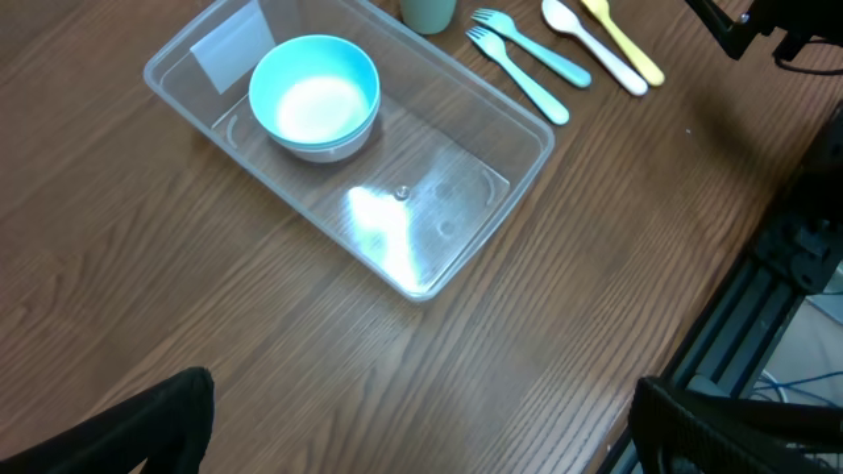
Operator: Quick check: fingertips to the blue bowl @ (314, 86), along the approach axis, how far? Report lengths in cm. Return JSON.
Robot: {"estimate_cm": 40.1}
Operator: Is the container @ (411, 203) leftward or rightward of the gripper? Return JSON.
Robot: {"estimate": "left"}
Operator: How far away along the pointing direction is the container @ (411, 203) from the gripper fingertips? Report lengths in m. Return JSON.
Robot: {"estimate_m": 0.335}
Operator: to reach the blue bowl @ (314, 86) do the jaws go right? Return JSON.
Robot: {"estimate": false}
